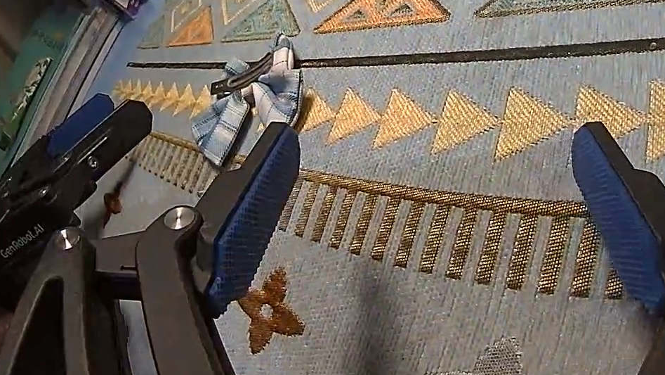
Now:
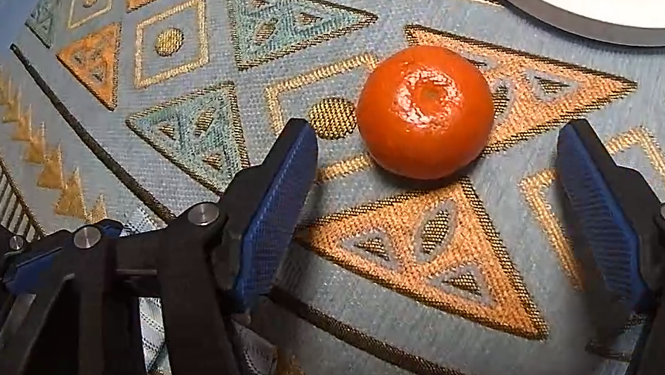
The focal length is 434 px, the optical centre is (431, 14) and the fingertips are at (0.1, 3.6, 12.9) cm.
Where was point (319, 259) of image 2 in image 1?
[329, 34]
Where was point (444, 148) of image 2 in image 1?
out of view
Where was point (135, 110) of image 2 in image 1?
[226, 34]
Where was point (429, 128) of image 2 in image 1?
out of view
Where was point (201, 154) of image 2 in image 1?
[267, 26]
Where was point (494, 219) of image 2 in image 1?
out of view
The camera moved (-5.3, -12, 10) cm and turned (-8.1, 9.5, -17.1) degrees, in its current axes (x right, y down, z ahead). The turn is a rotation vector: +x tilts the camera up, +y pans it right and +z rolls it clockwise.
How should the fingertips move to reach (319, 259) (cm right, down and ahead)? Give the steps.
Match in image 1: (329, 34)
Lens distortion: too large to triangulate
Depth by eye ≈ 11.8 cm
Right of the camera ≈ -3.5 cm
Down from the camera ≈ 7.7 cm
Offset = (right, down, depth) − fingertips = (-3.5, 7.7, 11.8) − (0.1, 3.6, 12.9) = (-3.6, 4.1, -1.1) cm
Between the fingers? no
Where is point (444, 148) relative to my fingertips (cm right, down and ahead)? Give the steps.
Match in image 1: out of view, so can't triangulate
Depth by eye ≈ 11.1 cm
Right of the camera = (x − centre x) × depth / focal length = (444 − 431) × 11.1 / 434 = 0.3 cm
Down from the camera = (y − centre y) × depth / focal length = (148 − 14) × 11.1 / 434 = 3.4 cm
Offset = (right, down, depth) − fingertips = (0.3, 3.4, 11.1) − (0.1, 3.6, 12.9) = (0.2, -0.2, -1.8) cm
Between the fingers? yes
